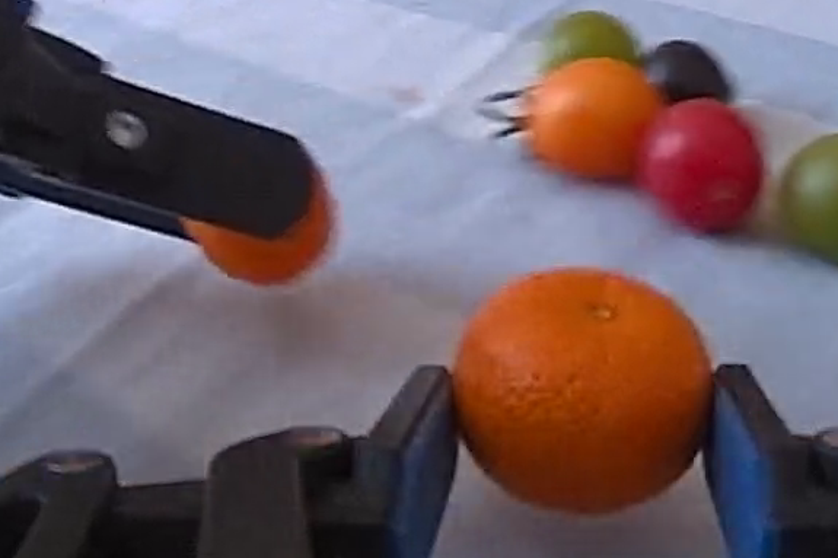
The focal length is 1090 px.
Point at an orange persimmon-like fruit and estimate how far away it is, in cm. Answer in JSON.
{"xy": [598, 118], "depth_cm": 25.6}
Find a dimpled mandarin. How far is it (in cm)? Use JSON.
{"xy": [583, 388], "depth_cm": 12.6}
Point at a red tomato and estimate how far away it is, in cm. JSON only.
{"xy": [700, 165], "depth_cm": 23.7}
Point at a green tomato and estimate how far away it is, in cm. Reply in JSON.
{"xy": [590, 41], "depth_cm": 28.9}
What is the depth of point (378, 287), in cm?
22.6
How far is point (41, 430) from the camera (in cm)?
18.2
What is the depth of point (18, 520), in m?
0.077
